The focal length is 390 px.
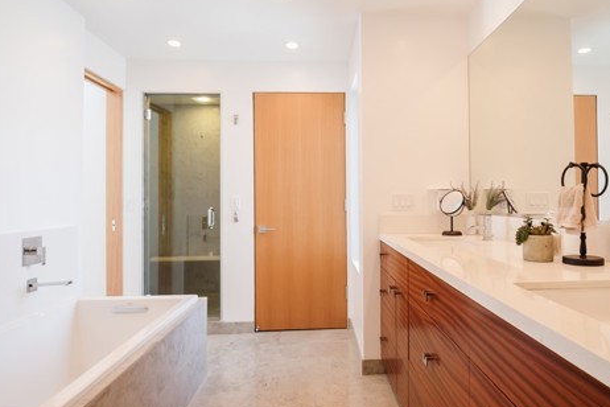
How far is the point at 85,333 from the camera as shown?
2574 millimetres

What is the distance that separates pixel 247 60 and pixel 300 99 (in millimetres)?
574

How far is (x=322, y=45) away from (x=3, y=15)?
1.96 meters

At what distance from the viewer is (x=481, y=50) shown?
2302 mm

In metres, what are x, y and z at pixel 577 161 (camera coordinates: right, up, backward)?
(1.10, 0.17, -1.47)

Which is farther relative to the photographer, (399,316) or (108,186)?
(108,186)

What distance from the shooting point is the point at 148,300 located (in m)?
2.60

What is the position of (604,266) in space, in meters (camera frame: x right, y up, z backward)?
(1.05, -0.22, -1.28)

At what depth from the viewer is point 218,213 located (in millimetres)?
3639

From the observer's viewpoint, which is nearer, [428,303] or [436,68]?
[428,303]

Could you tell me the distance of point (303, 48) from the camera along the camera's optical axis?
3.17m

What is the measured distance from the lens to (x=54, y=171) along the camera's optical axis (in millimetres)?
2483

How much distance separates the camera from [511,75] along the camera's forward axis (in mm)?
2025

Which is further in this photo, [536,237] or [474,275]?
[536,237]

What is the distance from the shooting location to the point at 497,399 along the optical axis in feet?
2.90

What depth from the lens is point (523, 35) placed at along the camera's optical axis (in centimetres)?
185

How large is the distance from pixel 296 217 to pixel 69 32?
208cm

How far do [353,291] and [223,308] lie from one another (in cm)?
116

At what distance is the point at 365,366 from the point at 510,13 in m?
2.26

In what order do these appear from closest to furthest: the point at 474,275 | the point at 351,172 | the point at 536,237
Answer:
the point at 474,275
the point at 536,237
the point at 351,172

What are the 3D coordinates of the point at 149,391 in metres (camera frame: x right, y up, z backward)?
(-0.66, -0.81, -1.81)

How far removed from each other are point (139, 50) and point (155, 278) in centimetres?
197

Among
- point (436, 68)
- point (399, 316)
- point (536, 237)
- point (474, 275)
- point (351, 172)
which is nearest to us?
point (474, 275)
